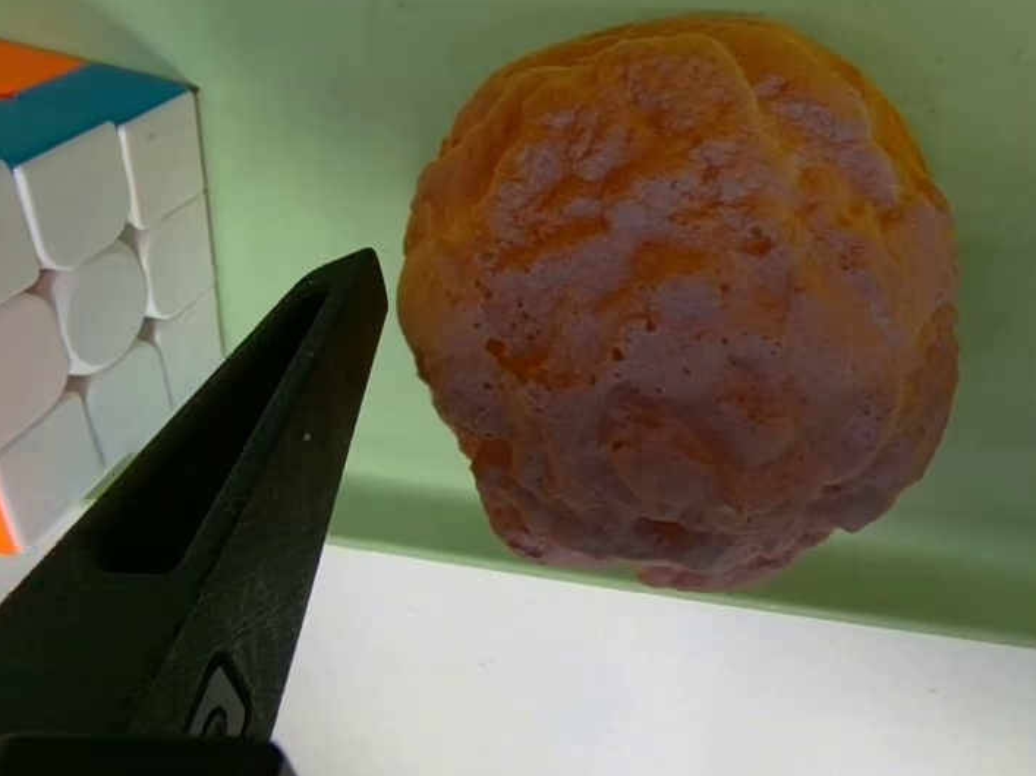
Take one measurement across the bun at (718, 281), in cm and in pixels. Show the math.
Real size ~ 5.8 cm
Edges: (438, 415), (934, 179)
Size in pixels = sqrt((934 - 438)**2 + (415 - 179)**2) = 549 px
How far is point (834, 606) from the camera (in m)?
0.169
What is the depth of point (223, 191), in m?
0.160
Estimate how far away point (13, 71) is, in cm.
14.3
